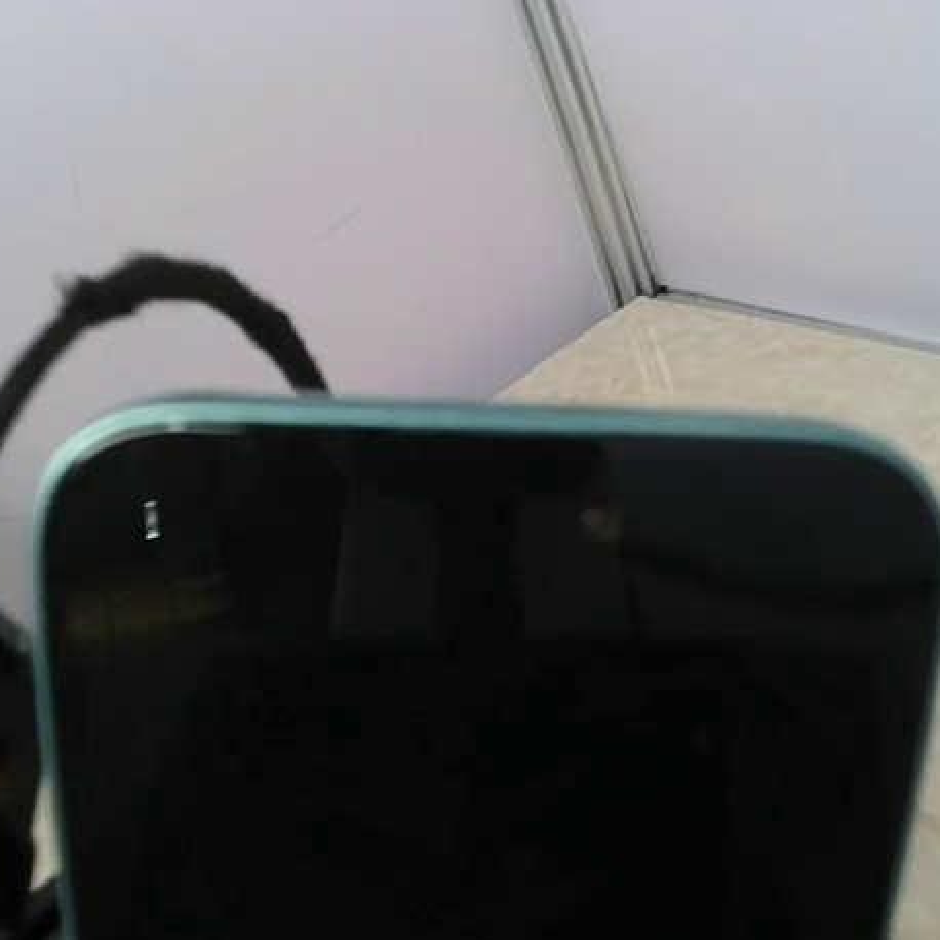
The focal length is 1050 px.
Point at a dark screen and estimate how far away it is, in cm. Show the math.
Pixel: (481, 719)
Opposite edges: (40, 691), (934, 691)
Size in the image = 934 - 40 = 894 px
Real size ~ 7.4 cm
Depth = focal length * real size / size in the image = 1050 * 7.4 / 894 = 8.7 cm
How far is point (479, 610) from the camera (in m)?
0.080
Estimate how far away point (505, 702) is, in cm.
8.1
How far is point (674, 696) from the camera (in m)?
0.081
